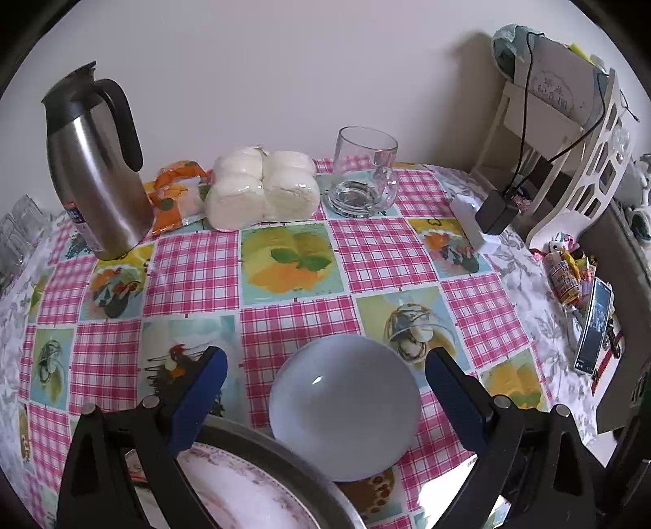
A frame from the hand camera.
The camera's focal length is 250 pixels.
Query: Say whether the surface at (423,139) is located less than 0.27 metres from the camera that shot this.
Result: Nope
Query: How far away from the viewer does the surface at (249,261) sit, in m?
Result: 0.291
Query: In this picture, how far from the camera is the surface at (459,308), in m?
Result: 0.287
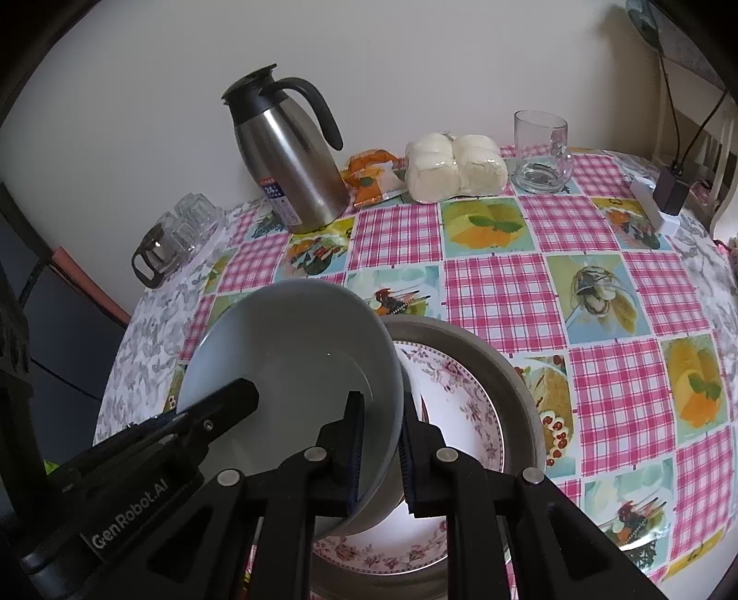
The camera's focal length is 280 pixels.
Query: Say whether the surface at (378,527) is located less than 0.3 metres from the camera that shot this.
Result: Yep
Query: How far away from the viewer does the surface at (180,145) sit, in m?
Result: 0.459
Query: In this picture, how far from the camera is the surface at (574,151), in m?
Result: 0.368
